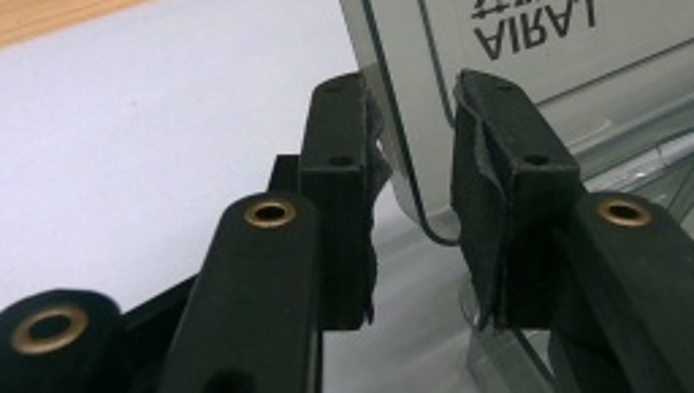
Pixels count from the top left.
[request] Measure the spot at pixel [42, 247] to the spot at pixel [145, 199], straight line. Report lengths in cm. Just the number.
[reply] 2.6
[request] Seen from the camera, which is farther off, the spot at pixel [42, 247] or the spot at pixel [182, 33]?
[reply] spot at pixel [182, 33]
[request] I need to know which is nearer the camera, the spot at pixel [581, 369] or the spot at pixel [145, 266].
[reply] spot at pixel [581, 369]
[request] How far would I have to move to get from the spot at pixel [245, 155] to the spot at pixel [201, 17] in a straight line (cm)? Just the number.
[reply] 6.4
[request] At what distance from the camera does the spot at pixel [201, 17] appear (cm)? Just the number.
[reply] 19.6
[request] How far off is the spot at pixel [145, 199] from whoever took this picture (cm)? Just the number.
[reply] 15.5
